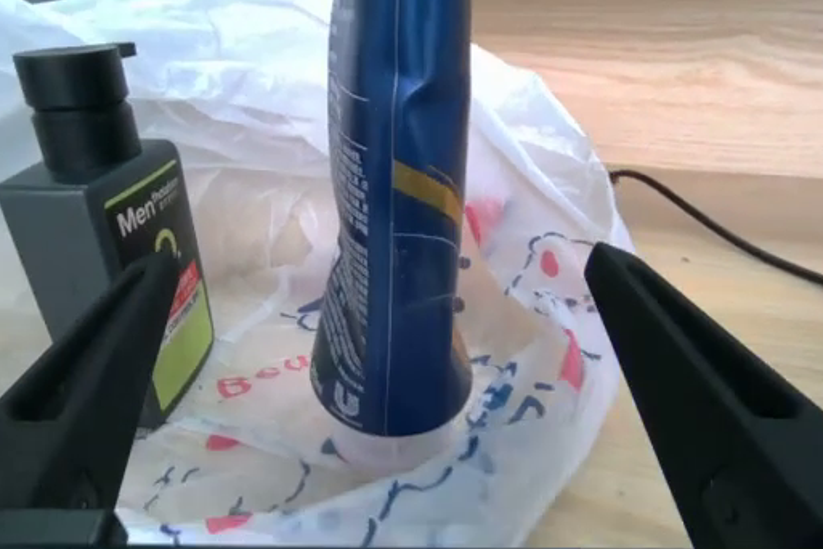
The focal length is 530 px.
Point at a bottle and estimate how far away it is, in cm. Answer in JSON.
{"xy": [95, 204], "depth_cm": 16.5}
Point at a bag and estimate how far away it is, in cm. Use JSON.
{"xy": [238, 477], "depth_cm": 19.3}
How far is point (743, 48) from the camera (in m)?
0.390
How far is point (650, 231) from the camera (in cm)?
34.2
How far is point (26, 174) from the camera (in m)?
0.173
